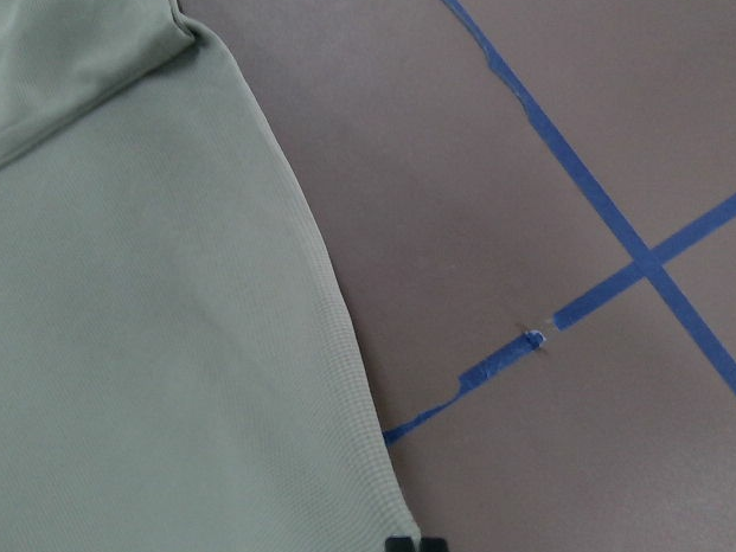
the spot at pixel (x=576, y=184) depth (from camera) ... 11.9 inches
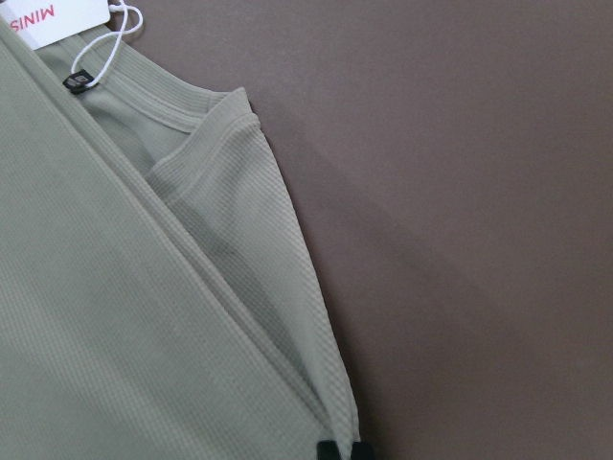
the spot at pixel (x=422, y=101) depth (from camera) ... 8.4 inches
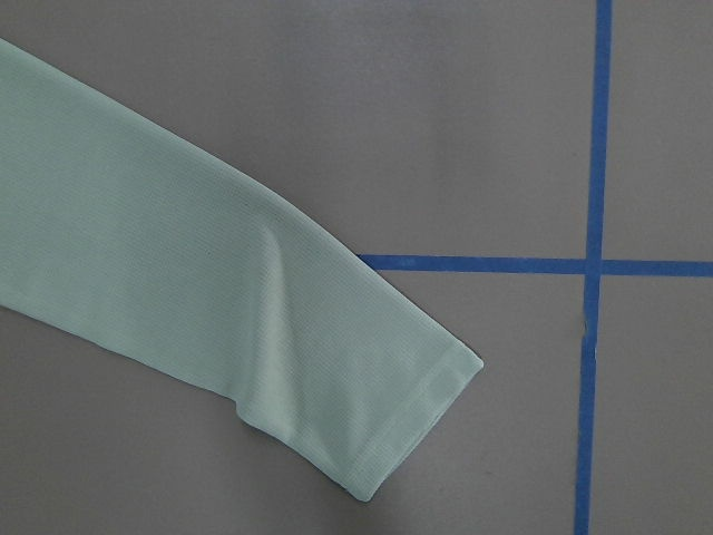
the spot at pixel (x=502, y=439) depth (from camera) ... 13.5 inches
